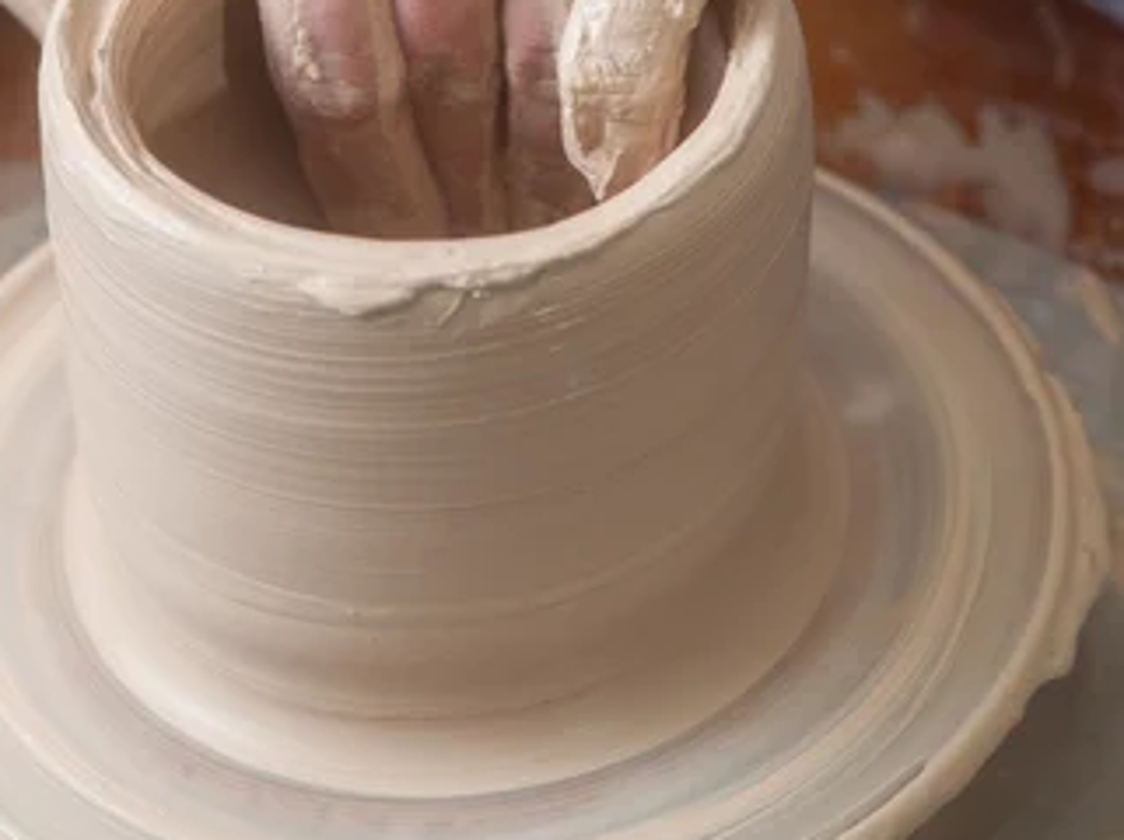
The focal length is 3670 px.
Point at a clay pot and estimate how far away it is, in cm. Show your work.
Pixel: (414, 400)
Edge pixels: (50, 169), (786, 631)
Apparent size = sqrt((786 - 50)^2 + (631 - 169)^2) = 869 px
Real size ≈ 15.6 cm
Distance from the camera = focal length * real size / apparent size = 3670 * 15.6 / 869 = 65.9 cm
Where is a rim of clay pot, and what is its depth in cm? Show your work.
Pixel: (348, 257)
Edge pixels: (40, 96), (810, 166)
Apparent size = sqrt((810 - 40)^2 + (166 - 96)^2) = 773 px
Real size ≈ 14.0 cm
Distance from the camera = focal length * real size / apparent size = 3670 * 14.0 / 773 = 66.5 cm
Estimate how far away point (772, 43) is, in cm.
67.2
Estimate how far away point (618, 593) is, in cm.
67.3
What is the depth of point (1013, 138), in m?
0.90
